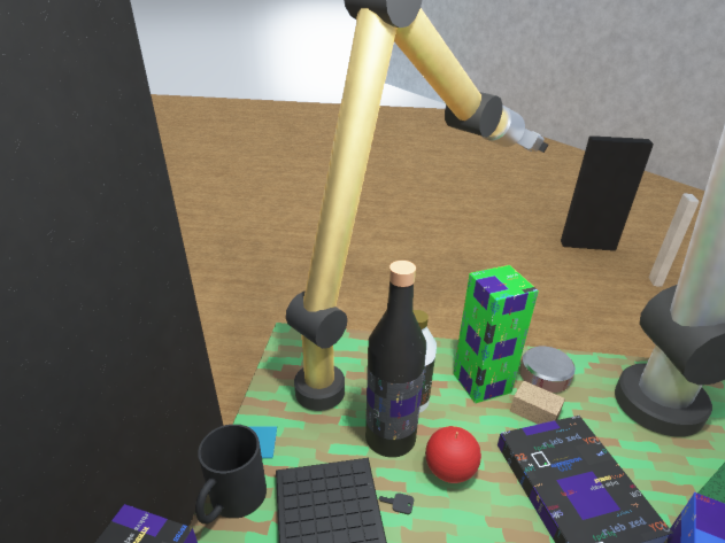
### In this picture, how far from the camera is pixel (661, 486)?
Pixel (661, 486) is at a depth of 27.3 in.

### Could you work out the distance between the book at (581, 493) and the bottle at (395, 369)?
The estimated distance from the bottle at (395, 369) to the book at (581, 493) is 11.6 in.

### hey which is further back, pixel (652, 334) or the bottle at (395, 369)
Of the two, pixel (652, 334) and the bottle at (395, 369), the farther is pixel (652, 334).

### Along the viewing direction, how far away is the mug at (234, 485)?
Along the camera's viewing axis, the mug at (234, 485) is 23.9 in out.

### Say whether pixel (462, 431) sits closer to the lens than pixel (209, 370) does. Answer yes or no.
Yes

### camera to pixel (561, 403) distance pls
The scene depth at pixel (561, 403) is 30.3 in.

